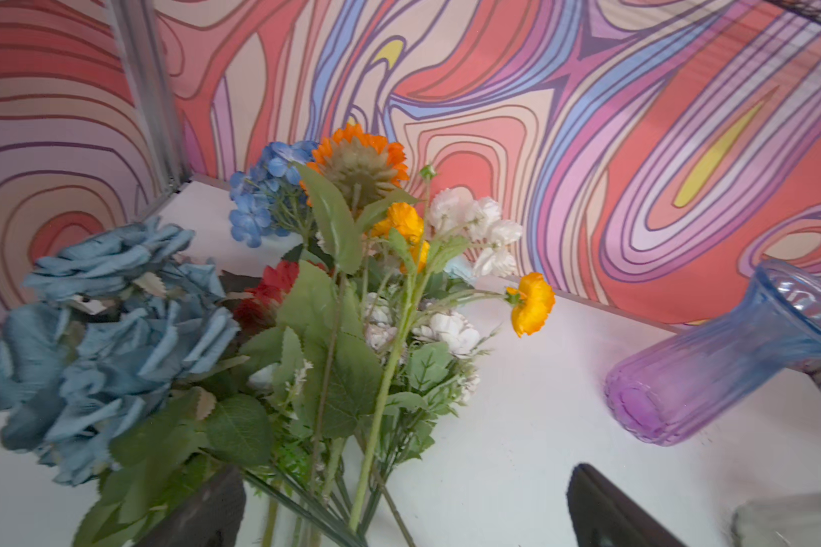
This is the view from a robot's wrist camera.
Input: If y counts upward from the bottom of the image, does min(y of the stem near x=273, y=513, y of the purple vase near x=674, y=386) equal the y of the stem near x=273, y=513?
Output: Yes.
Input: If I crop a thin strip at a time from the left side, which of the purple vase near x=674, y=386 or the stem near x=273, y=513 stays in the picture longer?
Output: The purple vase.
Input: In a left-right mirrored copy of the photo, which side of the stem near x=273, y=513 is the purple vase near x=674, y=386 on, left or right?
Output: Left.
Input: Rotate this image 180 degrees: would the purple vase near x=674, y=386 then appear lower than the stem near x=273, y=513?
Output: Yes.
